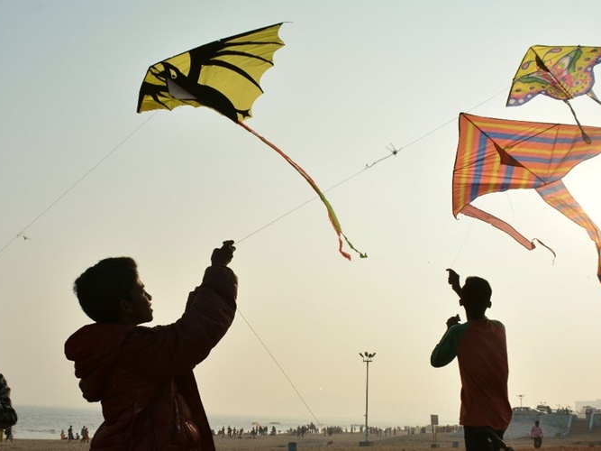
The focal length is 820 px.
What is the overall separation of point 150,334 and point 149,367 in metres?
0.11

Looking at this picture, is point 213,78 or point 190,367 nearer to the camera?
point 190,367

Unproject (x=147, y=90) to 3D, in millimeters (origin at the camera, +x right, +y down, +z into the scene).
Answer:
(-1108, -975, 5939)

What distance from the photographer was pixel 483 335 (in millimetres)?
4858

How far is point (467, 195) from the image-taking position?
8385 millimetres

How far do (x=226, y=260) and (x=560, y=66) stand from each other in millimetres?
6538

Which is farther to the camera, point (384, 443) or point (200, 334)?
point (384, 443)

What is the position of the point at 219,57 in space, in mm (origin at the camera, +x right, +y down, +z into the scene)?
(-561, -1163, 5677)

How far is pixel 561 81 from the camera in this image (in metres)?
8.45

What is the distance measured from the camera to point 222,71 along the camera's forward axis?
578cm

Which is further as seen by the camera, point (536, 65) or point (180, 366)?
point (536, 65)

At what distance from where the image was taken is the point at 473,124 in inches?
330

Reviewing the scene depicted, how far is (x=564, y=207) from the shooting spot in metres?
8.12

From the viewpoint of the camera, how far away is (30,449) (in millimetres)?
40517

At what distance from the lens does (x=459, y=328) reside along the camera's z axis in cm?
495

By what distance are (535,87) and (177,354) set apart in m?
7.06

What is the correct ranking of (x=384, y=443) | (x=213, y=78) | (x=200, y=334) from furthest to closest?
(x=384, y=443)
(x=213, y=78)
(x=200, y=334)

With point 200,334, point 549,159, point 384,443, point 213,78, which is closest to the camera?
point 200,334

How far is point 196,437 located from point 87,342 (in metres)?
0.48

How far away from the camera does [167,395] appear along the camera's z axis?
2.69 m

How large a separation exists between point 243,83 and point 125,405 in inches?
144

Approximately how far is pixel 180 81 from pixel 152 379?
3343 mm

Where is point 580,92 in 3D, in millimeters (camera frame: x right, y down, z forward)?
(2911, -1381, 8492)
